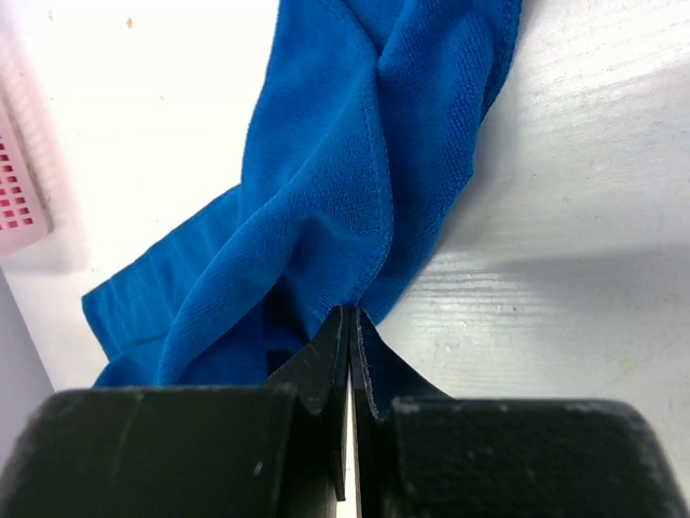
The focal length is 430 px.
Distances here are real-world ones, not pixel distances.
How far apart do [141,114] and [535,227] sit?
0.829 ft

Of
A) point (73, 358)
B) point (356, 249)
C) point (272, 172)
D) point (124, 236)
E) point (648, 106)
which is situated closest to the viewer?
point (648, 106)

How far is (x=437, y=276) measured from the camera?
17.6 cm

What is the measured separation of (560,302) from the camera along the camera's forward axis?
0.148m

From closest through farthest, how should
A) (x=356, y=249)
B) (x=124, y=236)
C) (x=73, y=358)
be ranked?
1. (x=356, y=249)
2. (x=124, y=236)
3. (x=73, y=358)

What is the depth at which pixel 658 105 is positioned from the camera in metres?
0.116

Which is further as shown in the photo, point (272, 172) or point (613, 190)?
point (272, 172)

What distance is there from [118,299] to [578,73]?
0.391 metres

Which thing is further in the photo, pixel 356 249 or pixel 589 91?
pixel 356 249

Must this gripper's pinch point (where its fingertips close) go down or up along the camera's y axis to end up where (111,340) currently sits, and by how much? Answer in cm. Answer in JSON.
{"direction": "down", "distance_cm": 5.8}

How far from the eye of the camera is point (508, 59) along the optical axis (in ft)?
0.435

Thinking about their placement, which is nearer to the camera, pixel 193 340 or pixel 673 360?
pixel 673 360

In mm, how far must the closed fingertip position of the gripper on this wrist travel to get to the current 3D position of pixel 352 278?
18

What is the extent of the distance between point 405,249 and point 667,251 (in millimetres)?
84

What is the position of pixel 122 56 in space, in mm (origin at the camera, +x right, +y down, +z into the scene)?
(-148, -133, 267)

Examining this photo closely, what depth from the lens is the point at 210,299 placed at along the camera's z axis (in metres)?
0.157

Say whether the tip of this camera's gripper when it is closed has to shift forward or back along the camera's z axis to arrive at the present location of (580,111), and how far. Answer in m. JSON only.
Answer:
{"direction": "back", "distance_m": 0.022}

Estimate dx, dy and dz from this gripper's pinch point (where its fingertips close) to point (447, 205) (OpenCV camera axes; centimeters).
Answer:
(3.5, -3.9, 0.1)

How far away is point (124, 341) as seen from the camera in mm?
405

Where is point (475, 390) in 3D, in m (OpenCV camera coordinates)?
(0.052, 0.053, 0.181)

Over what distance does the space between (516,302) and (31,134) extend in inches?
18.16

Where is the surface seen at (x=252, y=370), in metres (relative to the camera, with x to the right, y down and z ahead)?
(-0.042, 0.043, 0.174)

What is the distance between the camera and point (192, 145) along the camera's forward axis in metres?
0.250

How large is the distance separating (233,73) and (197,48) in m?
0.031

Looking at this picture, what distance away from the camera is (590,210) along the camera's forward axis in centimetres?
13.4

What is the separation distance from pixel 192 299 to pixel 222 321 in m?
0.014

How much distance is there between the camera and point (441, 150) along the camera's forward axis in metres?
0.142
